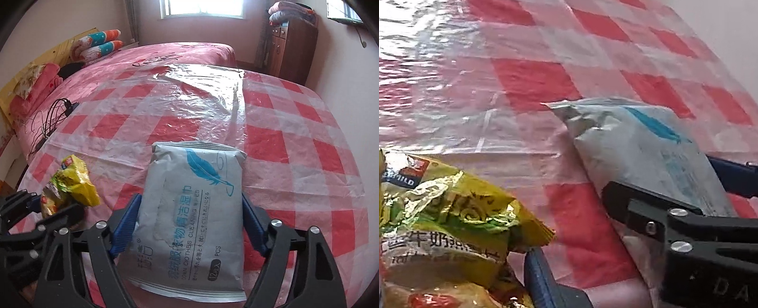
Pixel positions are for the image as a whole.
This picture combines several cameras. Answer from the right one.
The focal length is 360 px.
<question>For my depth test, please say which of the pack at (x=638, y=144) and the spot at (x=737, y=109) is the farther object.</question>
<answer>The spot at (x=737, y=109).</answer>
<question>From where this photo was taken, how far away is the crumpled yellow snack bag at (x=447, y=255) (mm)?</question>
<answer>96 mm.</answer>
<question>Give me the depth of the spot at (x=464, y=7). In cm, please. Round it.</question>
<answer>28 cm.</answer>
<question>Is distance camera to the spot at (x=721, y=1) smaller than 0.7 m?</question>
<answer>No.</answer>
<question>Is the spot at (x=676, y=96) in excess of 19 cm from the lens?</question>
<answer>Yes.</answer>
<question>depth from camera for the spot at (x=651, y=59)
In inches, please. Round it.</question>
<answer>14 in.</answer>
